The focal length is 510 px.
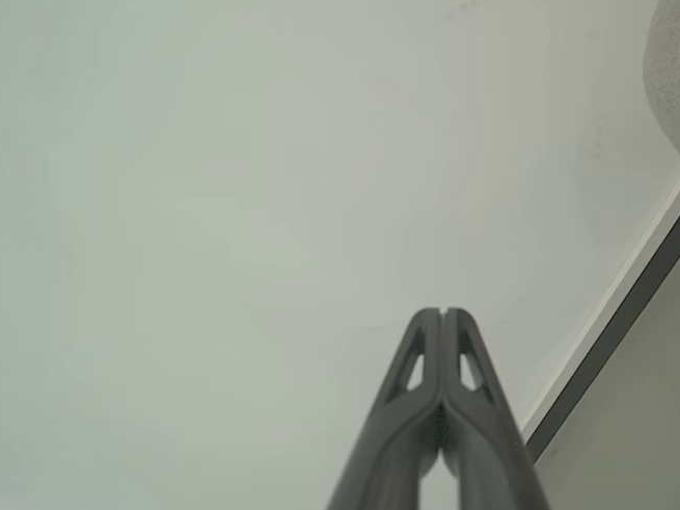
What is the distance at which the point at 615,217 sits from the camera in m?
0.645

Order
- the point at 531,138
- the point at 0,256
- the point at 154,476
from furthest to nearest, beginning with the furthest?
1. the point at 154,476
2. the point at 0,256
3. the point at 531,138

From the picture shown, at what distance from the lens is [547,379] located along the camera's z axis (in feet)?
2.525

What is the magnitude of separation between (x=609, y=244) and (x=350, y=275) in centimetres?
37.0

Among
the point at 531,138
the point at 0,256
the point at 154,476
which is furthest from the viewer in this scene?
the point at 154,476

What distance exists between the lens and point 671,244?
646mm

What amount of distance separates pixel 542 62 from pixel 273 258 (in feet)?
1.375

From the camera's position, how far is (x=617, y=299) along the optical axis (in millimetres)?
688

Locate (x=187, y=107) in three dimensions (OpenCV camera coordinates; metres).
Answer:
(-0.171, -0.168, 0.638)

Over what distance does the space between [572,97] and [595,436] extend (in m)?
0.512

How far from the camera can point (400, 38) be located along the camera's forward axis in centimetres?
58.1

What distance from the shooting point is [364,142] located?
63.4 centimetres

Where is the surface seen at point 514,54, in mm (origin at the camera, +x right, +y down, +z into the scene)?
(198, -233, 573)

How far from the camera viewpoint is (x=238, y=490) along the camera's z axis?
35.96 inches

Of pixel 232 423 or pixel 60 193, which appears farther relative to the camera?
pixel 232 423

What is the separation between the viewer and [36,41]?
62.5 cm

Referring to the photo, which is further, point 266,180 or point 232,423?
point 232,423

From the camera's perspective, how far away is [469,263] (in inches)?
27.24

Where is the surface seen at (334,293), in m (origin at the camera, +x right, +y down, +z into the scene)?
(-0.008, 0.054, 0.729)

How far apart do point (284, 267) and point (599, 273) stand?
0.447 m

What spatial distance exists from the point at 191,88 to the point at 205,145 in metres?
0.064

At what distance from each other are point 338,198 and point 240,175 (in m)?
0.121
